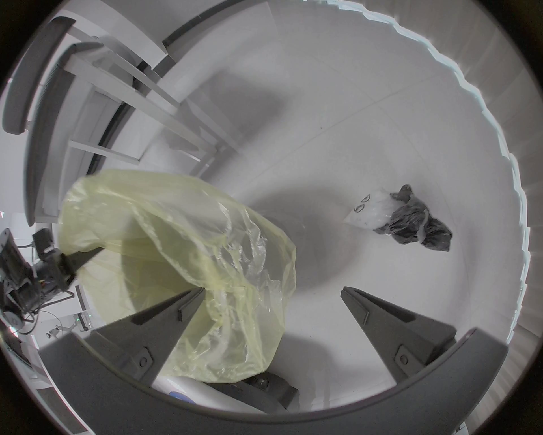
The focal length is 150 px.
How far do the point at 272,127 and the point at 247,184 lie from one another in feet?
0.564

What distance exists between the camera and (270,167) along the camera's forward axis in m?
0.360

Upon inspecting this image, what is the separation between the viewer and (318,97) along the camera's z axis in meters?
0.330

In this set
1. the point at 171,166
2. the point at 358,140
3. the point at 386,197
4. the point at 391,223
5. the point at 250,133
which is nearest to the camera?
the point at 391,223

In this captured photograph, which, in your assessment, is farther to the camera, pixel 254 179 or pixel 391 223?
pixel 254 179

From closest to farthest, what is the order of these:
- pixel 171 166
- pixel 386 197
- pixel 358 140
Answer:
pixel 386 197 < pixel 358 140 < pixel 171 166

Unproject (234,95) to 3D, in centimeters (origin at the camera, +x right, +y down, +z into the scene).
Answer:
(-12.6, -41.3, 40.0)

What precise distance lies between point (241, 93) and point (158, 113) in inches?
12.16

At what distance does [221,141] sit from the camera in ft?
1.318

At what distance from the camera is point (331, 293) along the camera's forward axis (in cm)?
31.3

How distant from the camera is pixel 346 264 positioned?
12.11 inches

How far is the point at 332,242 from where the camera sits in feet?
1.044

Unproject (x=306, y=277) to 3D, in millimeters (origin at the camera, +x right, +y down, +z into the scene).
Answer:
(84, 141, 330)

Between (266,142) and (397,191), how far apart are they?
1.159 ft

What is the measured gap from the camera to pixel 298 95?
1.131 ft

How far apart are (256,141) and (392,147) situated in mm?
361

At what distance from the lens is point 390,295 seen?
273 millimetres

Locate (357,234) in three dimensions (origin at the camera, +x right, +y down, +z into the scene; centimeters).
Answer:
(19.4, 3.6, 30.4)

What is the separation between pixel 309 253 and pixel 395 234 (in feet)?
0.610

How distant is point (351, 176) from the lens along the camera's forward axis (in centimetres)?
31.0

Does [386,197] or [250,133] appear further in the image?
[250,133]

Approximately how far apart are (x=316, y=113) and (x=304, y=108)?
38mm

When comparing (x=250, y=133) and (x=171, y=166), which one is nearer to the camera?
(x=250, y=133)
